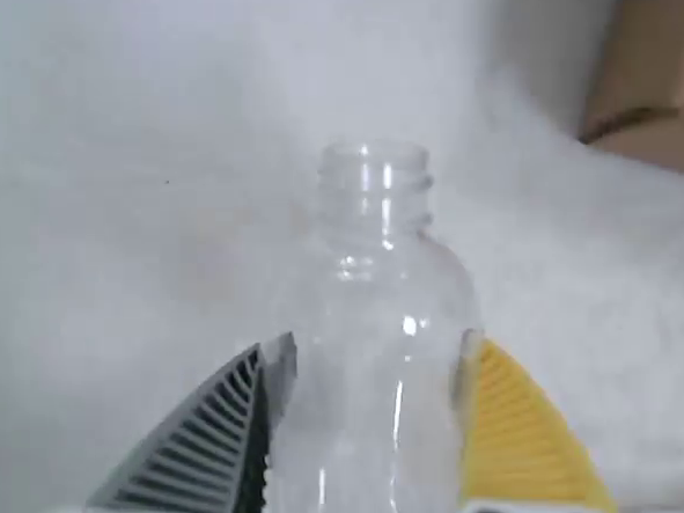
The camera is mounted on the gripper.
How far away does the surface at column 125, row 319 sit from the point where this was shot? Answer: 0.183 m, roughly.
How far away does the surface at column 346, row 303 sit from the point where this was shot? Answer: 0.125 m, roughly.
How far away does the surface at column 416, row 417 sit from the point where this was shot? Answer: 0.119 m, roughly.
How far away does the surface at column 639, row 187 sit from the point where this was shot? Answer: 0.172 m, roughly.
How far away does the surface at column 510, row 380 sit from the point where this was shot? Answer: 0.138 m, roughly.
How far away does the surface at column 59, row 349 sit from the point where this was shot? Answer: 0.184 m, roughly.
